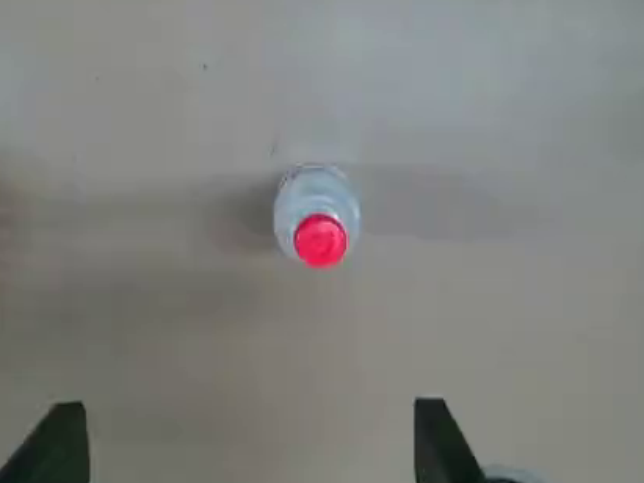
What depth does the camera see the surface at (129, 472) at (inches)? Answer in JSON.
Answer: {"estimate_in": 25}
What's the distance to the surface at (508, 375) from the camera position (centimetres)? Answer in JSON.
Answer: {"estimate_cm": 62}
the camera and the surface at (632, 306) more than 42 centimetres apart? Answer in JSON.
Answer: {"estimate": true}
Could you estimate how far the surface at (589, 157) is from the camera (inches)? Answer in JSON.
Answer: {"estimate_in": 23}
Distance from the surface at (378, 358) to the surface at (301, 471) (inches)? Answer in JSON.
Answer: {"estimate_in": 6}
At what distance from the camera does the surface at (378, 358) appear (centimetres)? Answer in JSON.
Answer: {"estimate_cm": 61}
